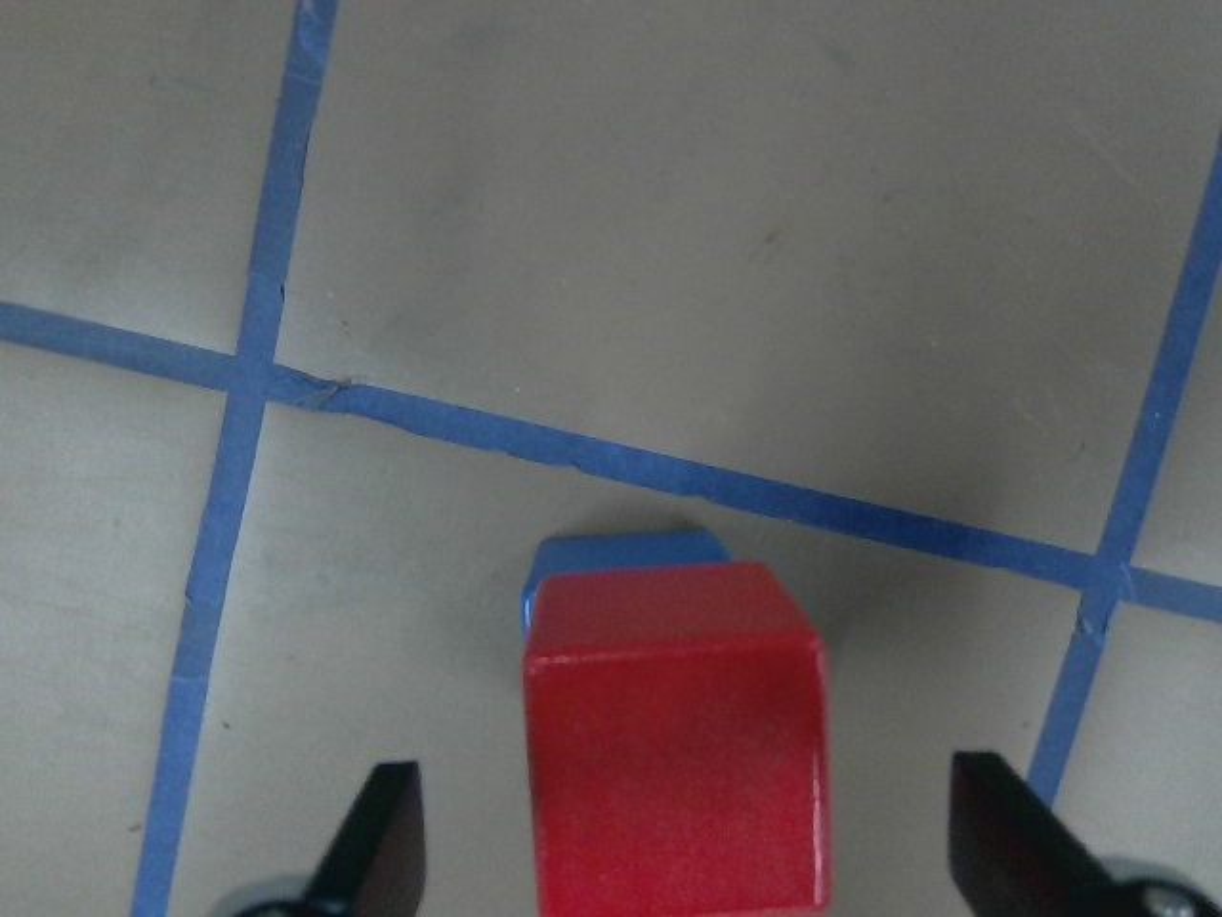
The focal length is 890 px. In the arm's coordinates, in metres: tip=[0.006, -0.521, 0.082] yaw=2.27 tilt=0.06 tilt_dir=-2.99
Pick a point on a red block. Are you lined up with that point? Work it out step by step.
Red block: at (676, 740)
Going straight down, the gripper lands at: (680, 778)
Error right in the image ≈ -0.002 m
Error up in the image ≈ 0.013 m
Image right, in the arm's axes = (cos(yaw), sin(yaw)) = (cos(2.27), sin(2.27)) = (-0.644, 0.765)
Image up, in the arm's axes = (-sin(yaw), cos(yaw)) = (-0.765, -0.644)
Move = error right · image right + error up · image up = -0.002 · (-0.644, 0.765) + 0.013 · (-0.765, -0.644) = (-0.009, -0.010) m
Goal = tip + move = (0.006, -0.521) + (-0.009, -0.010) = (-0.003, -0.531) m
Length of the move = √((-0.009)² + (-0.010)²) = 0.013 m
Lined up (within 0.02 m)? 0.013 < 0.02, so yes
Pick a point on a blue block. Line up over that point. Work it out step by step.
Blue block: at (659, 549)
Going straight down, the gripper lands at: (680, 778)
Error right in the image ≈ 0.002 m
Error up in the image ≈ 0.031 m
Image right, in the arm's axes = (cos(yaw), sin(yaw)) = (cos(2.27), sin(2.27)) = (-0.644, 0.765)
Image up, in the arm's axes = (-sin(yaw), cos(yaw)) = (-0.765, -0.644)
Move = error right · image right + error up · image up = 0.002 · (-0.644, 0.765) + 0.031 · (-0.765, -0.644) = (-0.025, -0.018) m
Goal = tip + move = (0.006, -0.521) + (-0.025, -0.018) = (-0.019, -0.539) m
Length of the move = √((-0.025)² + (-0.018)²) = 0.031 m
Lined up before the move (within 0.02 m)? 0.031 ≥ 0.02, so no
